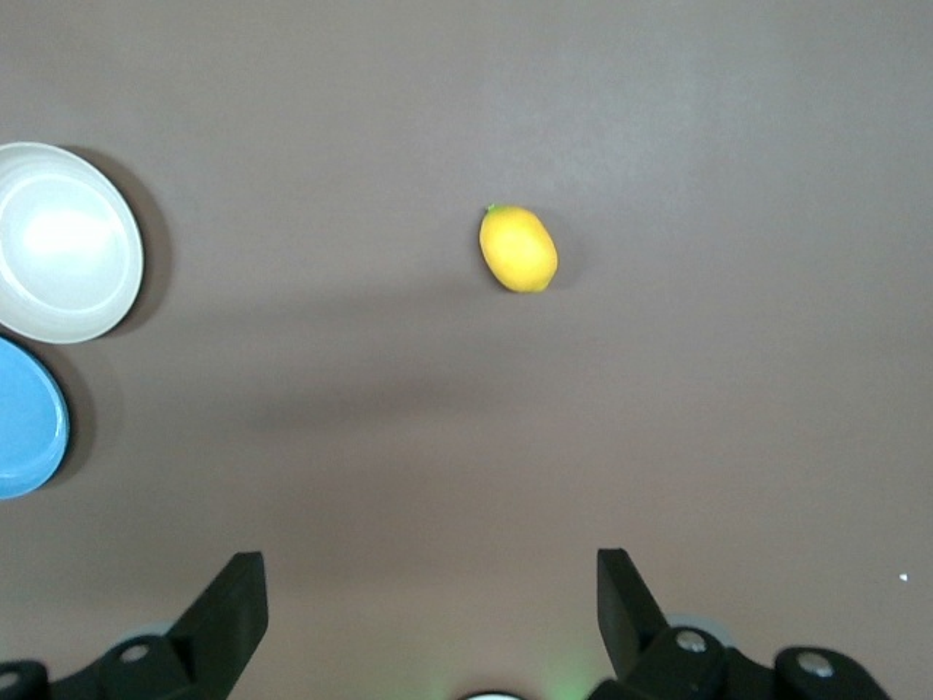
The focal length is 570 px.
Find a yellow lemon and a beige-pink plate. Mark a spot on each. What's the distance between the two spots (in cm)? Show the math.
Yellow lemon: pixel (518, 248), depth ≈ 51.6 cm
Beige-pink plate: pixel (59, 241), depth ≈ 57.3 cm
Offset in the image plane ≈ 46.6 cm
Depth offset = 57.3 - 51.6 = 5.7 cm
Straight-line distance = √(offset in the image plane² + depth offset²) = √(46.6² + 5.7²) = 46.9 cm
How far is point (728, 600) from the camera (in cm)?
63.4
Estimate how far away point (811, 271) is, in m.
0.546
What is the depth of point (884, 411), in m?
0.574
